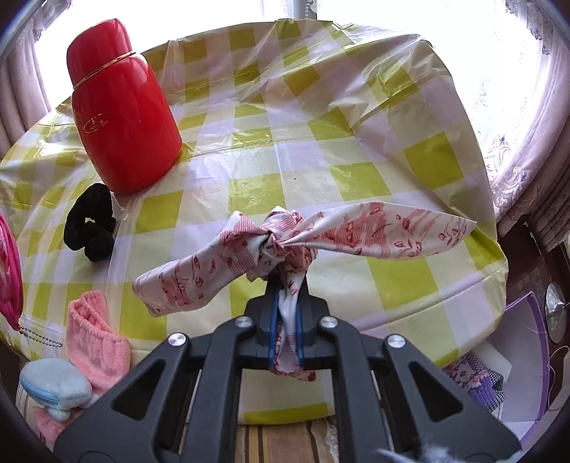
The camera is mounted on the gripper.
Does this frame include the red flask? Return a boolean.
true
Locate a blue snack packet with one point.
no blue snack packet in view
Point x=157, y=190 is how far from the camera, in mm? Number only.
230
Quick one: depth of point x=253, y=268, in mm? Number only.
105
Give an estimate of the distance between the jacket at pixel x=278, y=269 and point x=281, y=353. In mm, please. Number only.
no jacket in view
